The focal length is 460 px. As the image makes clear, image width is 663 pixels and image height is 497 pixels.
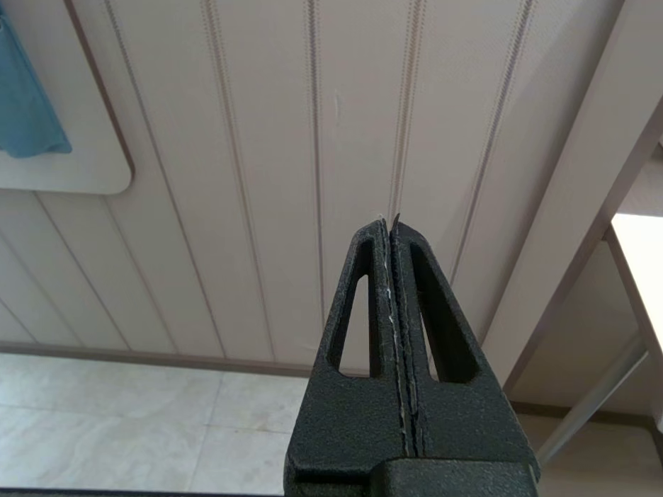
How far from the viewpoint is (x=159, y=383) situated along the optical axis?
1253 mm

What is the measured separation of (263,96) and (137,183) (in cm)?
28.1

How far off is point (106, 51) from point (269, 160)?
9.29 inches

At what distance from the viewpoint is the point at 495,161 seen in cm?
62.0

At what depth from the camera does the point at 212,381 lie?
1244 mm

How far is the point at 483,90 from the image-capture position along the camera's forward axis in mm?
543

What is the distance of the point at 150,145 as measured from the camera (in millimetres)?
672

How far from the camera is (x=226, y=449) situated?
113.8 centimetres

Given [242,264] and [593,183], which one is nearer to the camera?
[593,183]

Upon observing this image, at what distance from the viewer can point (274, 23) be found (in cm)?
51.3

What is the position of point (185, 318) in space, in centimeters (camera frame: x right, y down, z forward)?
(-33.7, 16.3, 108.7)

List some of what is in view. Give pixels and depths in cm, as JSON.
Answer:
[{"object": "tiled floor", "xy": [70, 423], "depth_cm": 120.3}]

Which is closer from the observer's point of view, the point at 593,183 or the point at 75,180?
the point at 593,183

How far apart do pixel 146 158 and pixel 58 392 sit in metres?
0.89

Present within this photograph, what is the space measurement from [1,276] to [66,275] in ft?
0.52

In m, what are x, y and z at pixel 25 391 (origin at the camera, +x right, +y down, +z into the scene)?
(-0.818, 0.383, 1.264)

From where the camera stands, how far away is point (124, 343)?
4.038 ft

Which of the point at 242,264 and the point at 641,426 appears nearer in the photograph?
the point at 242,264
